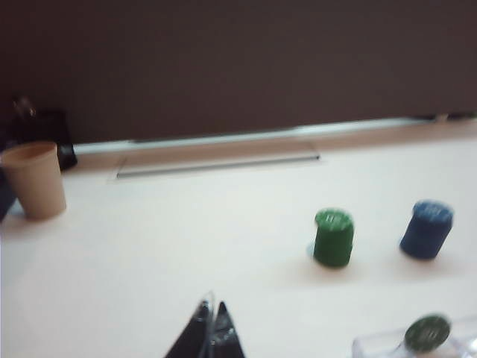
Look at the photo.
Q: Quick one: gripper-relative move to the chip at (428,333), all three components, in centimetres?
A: Shift 15.2cm right, 15.5cm down and 11.2cm forward.
